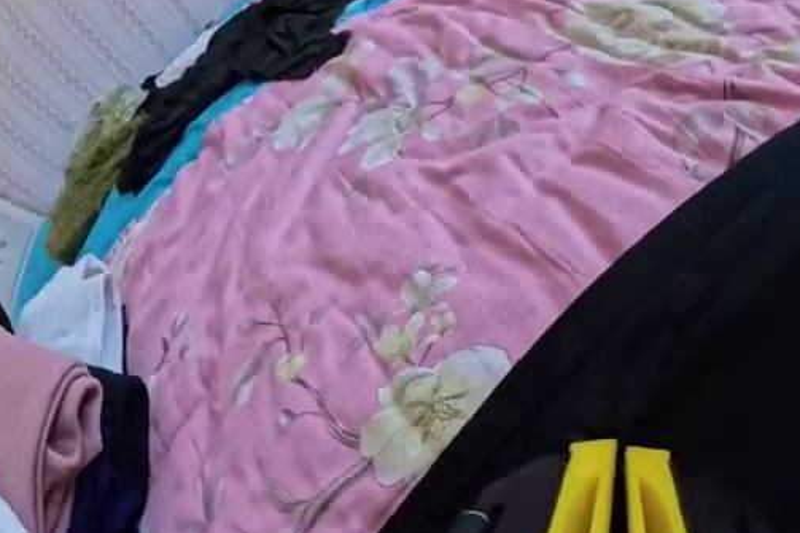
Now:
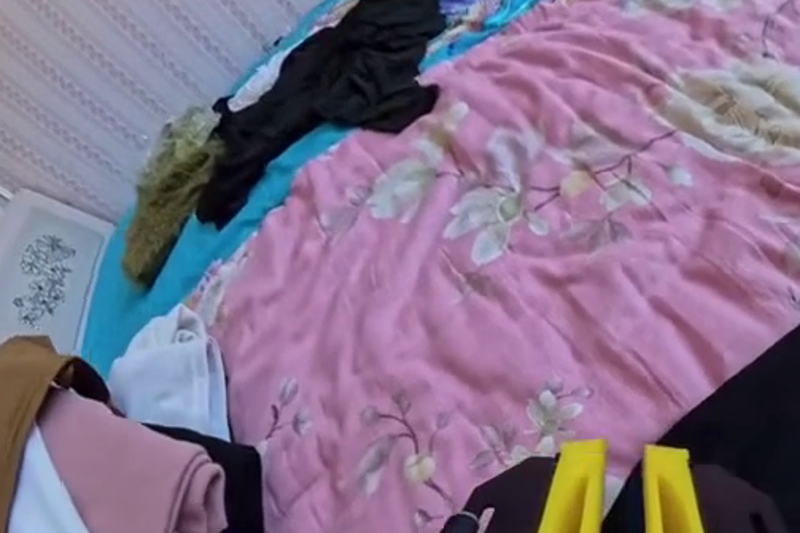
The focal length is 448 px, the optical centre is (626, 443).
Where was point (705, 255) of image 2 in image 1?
[595, 139]
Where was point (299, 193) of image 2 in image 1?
[210, 143]
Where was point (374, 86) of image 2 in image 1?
[291, 42]
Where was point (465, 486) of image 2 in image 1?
[336, 381]
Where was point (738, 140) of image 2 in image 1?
[635, 49]
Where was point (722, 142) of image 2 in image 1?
[619, 51]
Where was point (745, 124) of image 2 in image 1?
[642, 37]
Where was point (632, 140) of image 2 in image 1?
[529, 55]
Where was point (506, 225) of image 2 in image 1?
[399, 136]
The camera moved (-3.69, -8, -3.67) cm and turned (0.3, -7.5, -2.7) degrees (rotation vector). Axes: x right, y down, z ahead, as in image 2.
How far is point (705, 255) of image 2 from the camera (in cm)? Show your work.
In image 1: (595, 139)
Lens distortion: too large to triangulate
Depth ≈ 33.1 cm
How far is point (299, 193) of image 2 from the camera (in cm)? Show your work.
In image 1: (210, 143)
Lens distortion: too large to triangulate
Depth ≈ 45.0 cm
